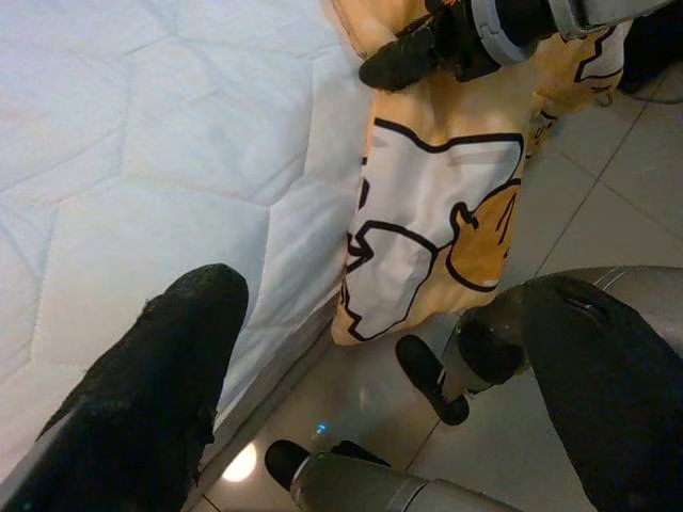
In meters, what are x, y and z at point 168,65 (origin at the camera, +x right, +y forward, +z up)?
(-0.113, 0.277, 0.123)

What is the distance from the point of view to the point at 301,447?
0.755 meters

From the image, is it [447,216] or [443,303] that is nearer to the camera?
[447,216]

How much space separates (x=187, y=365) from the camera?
0.071m

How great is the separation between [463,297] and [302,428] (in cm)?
46.3

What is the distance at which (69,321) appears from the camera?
0.223 meters

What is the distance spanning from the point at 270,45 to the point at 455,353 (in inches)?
15.87

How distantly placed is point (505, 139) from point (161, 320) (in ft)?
1.054

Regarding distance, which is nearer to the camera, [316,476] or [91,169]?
[91,169]

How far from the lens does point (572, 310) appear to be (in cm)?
8.2

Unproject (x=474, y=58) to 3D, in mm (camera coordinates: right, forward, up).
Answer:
(77, 258, 119)

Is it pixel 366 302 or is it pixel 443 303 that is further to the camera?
pixel 443 303

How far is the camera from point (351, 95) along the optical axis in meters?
0.304

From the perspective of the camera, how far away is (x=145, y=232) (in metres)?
0.244

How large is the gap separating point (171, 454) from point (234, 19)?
30.5 cm

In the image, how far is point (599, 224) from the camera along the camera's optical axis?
99.4 cm

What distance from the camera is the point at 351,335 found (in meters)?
0.385

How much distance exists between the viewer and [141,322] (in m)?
0.074

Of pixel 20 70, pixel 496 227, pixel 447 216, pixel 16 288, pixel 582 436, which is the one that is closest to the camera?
pixel 582 436

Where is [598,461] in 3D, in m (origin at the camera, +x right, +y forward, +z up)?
(0.041, 0.071, -0.033)

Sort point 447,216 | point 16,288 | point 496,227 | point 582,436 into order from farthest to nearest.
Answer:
1. point 496,227
2. point 447,216
3. point 16,288
4. point 582,436

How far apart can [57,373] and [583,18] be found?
313 millimetres

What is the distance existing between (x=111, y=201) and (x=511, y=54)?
23.8 cm
